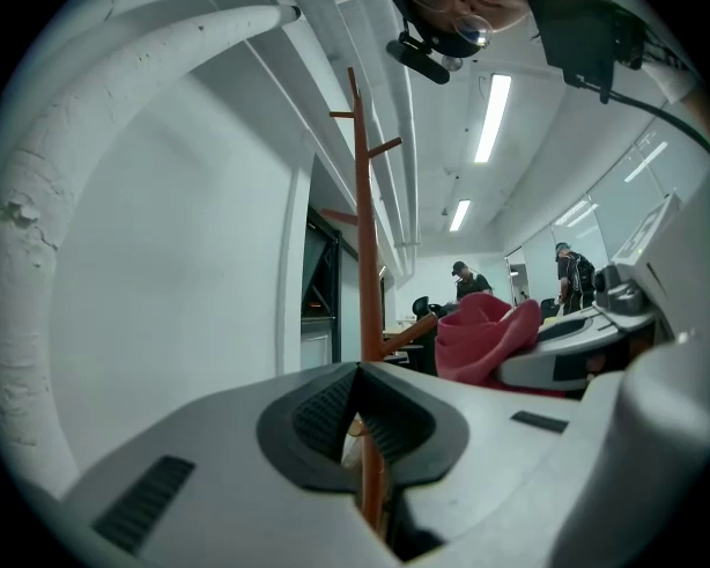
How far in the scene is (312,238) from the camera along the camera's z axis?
1.431m

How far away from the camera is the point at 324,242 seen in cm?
158.4

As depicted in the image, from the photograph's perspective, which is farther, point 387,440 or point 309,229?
point 309,229

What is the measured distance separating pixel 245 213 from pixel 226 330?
36.2 cm

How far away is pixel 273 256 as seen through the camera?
23.33 inches

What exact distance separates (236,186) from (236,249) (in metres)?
0.207

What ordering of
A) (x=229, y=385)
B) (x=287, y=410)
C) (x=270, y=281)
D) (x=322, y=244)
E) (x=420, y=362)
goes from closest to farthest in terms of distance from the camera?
(x=287, y=410)
(x=229, y=385)
(x=270, y=281)
(x=420, y=362)
(x=322, y=244)

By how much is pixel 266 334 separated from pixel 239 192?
473mm

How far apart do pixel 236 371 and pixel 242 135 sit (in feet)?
2.543

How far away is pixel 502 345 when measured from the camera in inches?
4.19

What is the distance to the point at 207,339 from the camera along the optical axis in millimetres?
343

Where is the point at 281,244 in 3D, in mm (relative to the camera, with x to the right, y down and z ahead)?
(-285, -152, 638)

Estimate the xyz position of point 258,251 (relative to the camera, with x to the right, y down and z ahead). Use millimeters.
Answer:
(-322, -107, 534)

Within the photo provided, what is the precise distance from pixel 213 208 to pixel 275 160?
1.324 ft

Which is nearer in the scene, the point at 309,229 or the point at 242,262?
the point at 242,262

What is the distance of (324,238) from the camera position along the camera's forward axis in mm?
1571

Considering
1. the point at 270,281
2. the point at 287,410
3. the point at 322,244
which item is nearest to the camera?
the point at 287,410

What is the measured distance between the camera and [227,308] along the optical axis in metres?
0.411

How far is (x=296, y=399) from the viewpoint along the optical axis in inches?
2.52

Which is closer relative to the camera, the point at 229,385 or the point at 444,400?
the point at 444,400

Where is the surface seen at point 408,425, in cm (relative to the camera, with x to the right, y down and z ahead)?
(2.2, 5.9, 6.0)

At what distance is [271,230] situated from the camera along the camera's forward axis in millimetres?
589
